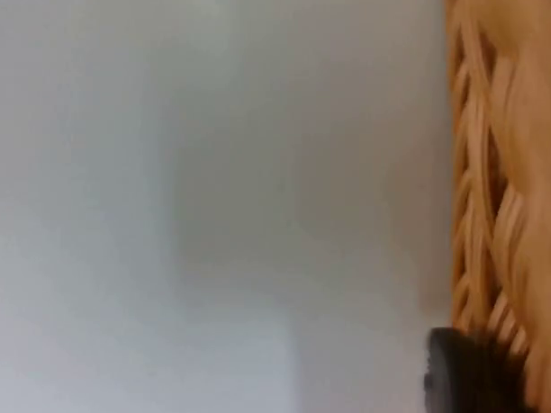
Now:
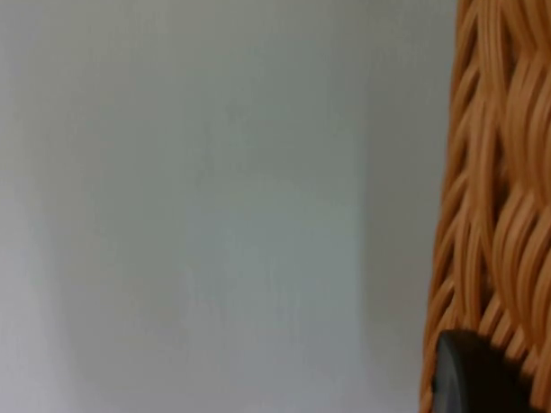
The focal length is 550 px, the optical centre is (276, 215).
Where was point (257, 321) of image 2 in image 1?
out of view
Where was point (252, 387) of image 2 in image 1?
out of view
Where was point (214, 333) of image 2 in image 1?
out of view
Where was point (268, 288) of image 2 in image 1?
out of view
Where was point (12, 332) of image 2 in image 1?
out of view
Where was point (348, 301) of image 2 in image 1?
out of view
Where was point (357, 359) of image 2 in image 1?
out of view
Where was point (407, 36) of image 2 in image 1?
out of view
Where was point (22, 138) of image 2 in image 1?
out of view
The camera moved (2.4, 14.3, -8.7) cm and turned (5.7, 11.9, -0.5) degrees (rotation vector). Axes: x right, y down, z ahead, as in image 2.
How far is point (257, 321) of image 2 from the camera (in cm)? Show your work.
Match in image 1: out of view, so can't triangulate
Estimated depth ≈ 27.1 cm
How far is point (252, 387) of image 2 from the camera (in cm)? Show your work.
Match in image 1: out of view, so can't triangulate
Estimated depth ≈ 27.5 cm
